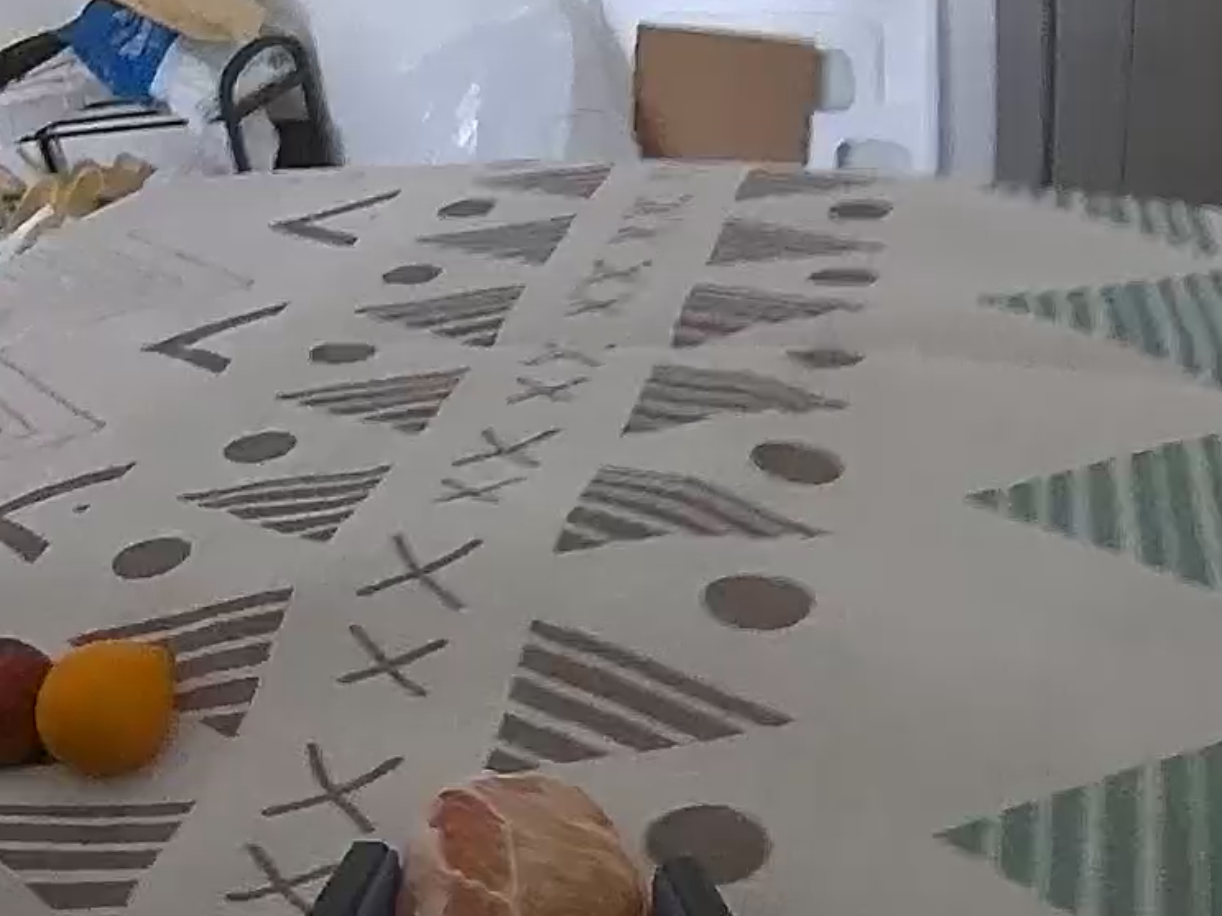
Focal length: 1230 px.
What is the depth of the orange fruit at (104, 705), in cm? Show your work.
Real size ≈ 2.4 cm
Edge pixels: (104, 640), (104, 777)
Size in pixels = 777 − 640 = 137 px
Distance = focal length × real size ÷ size in pixels = 1230 × 2.4 ÷ 137 = 21.5 cm
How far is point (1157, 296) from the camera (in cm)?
28.3
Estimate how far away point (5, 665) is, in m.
0.21
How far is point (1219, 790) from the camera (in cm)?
16.7
